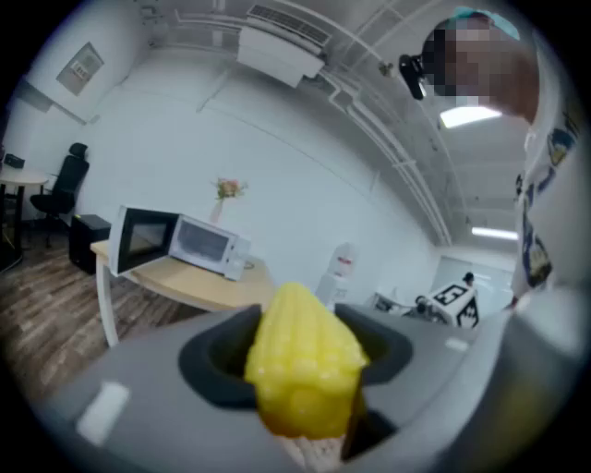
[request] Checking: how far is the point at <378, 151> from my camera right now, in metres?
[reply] 2.064 metres
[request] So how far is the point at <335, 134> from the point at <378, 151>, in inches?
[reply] 37.6 inches
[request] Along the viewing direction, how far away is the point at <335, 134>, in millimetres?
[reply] 1726 millimetres
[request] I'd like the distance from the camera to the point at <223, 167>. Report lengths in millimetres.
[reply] 1259 millimetres
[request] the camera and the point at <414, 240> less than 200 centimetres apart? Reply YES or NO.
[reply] NO
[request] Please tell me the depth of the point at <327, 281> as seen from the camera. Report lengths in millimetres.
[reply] 1693 millimetres
